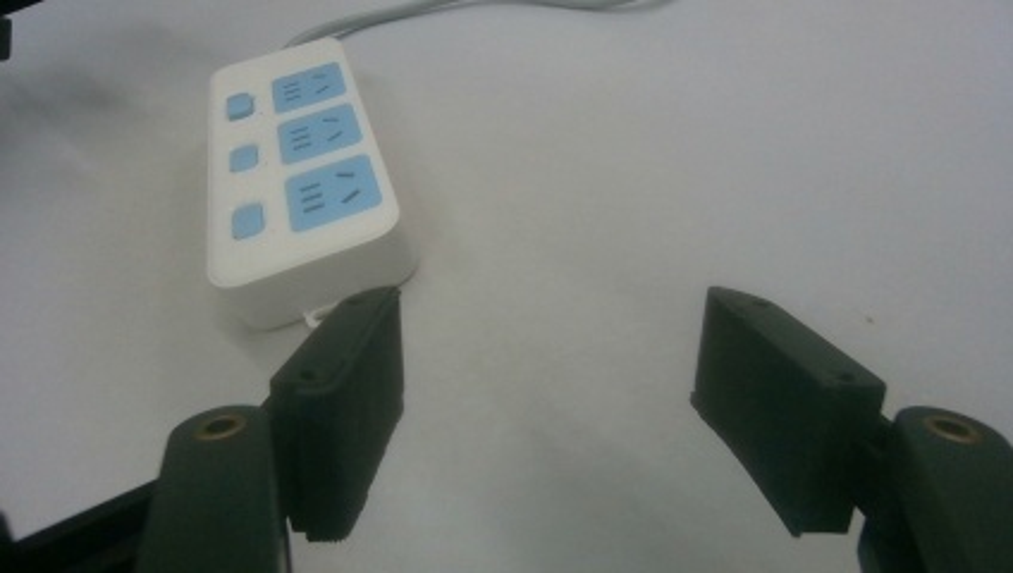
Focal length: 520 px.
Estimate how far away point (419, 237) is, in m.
0.221
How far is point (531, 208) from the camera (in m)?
0.225
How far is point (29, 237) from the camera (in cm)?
24.9
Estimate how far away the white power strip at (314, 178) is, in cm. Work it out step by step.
Physical size ≈ 7.1 cm
Endpoints: (207, 214), (380, 157)
Size in pixels = √((380 - 207)² + (214 - 157)²) = 182 px
Depth = focal length · physical size / size in pixels = 520 · 7.1 / 182 = 20.3 cm
